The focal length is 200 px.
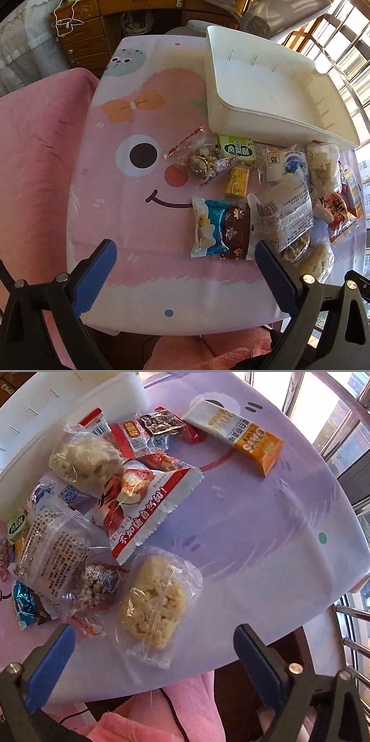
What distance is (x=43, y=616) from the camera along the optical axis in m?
0.213

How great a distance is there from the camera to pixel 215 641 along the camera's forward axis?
199 mm

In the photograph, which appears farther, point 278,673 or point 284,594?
point 284,594

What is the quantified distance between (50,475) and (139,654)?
0.242m

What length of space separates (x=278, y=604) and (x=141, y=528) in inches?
6.18

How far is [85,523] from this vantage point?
192 millimetres

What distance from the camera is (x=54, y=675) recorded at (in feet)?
0.224

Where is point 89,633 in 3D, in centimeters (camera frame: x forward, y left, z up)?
(21.8, 11.6, -9.5)

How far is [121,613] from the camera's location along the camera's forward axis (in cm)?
19.4

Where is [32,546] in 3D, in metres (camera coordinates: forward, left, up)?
(0.174, 0.164, 0.013)

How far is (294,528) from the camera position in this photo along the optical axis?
19.7 centimetres

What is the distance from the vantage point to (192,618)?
0.204 metres

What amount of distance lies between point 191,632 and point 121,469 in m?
0.179

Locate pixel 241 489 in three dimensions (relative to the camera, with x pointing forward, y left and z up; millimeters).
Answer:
(207, -63, 73)

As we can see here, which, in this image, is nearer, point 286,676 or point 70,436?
point 286,676

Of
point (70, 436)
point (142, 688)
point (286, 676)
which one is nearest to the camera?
point (286, 676)

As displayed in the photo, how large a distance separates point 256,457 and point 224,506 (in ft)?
0.213

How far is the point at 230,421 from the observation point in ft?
0.637

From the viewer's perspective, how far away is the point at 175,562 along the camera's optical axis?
193mm

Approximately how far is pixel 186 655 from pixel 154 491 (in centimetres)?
16.7

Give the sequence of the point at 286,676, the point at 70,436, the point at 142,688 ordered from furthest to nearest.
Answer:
the point at 142,688 → the point at 70,436 → the point at 286,676

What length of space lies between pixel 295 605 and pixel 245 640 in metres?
0.131

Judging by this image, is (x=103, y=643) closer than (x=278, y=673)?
No
